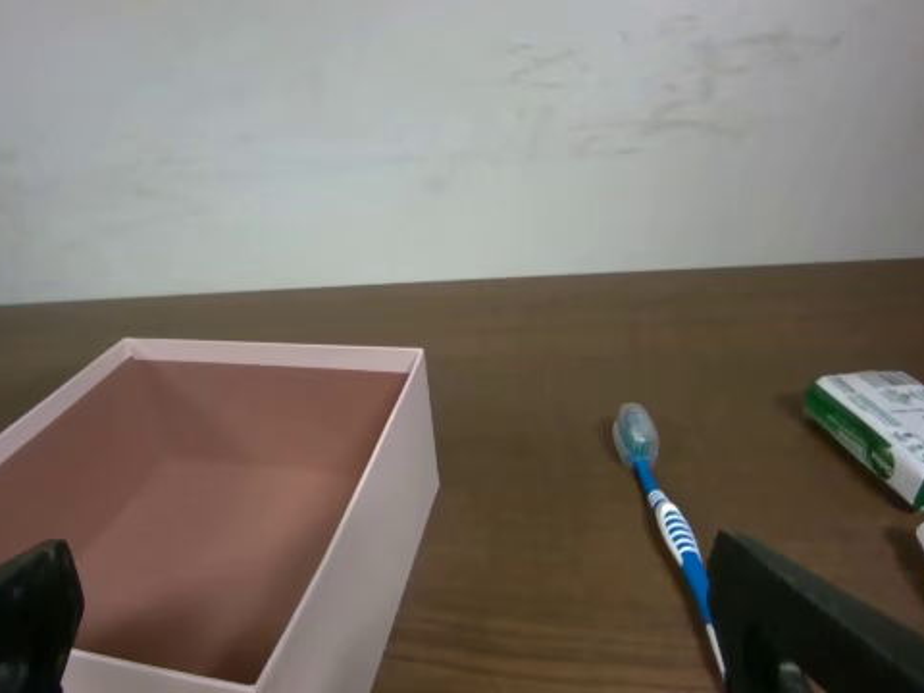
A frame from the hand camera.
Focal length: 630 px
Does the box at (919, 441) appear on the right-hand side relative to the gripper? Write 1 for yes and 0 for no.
1
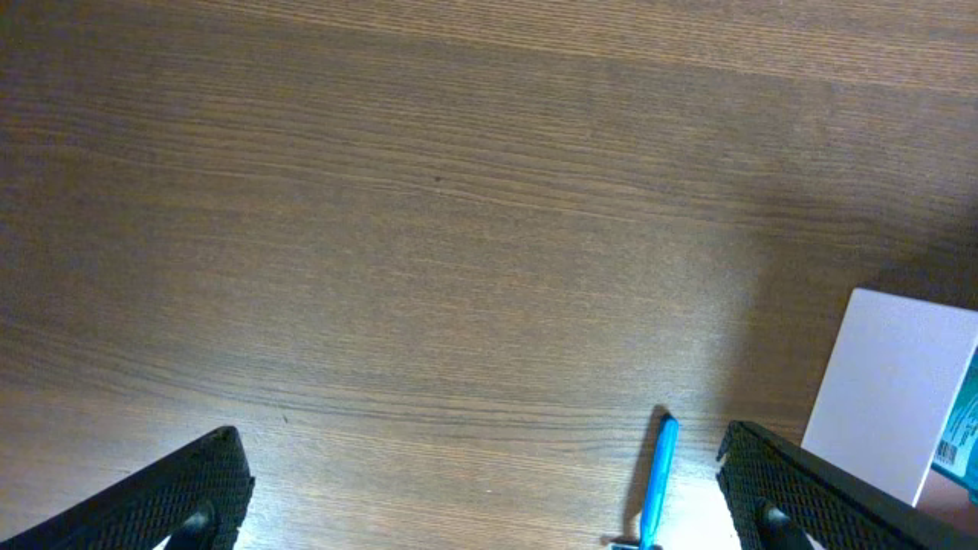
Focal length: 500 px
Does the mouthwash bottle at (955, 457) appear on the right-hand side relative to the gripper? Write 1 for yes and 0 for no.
1
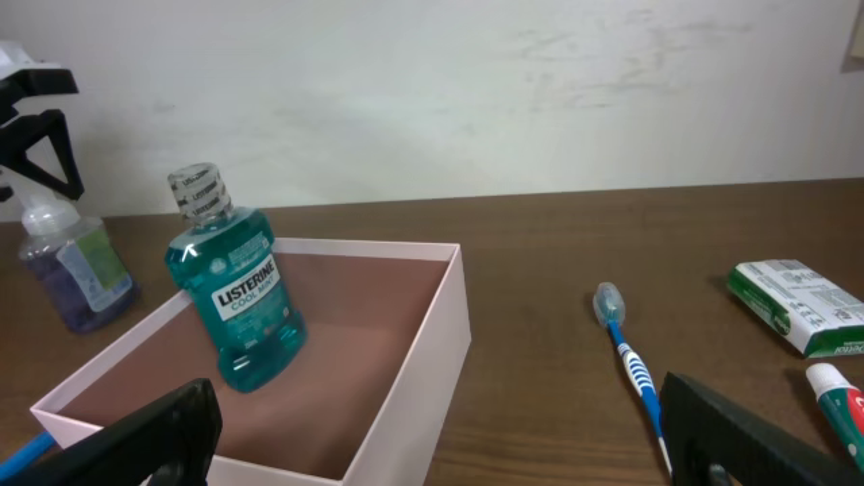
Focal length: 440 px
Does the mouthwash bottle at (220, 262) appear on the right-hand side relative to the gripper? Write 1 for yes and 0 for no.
0
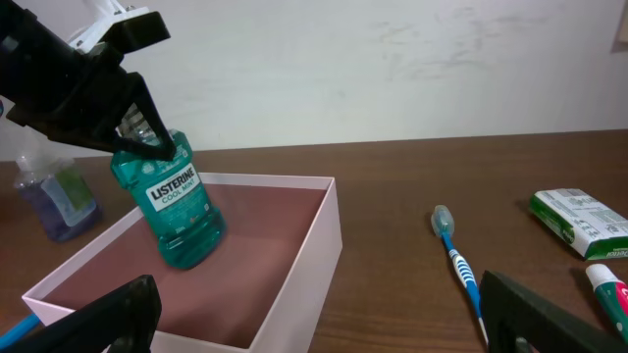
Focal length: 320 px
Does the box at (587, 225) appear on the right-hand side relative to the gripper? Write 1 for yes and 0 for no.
1
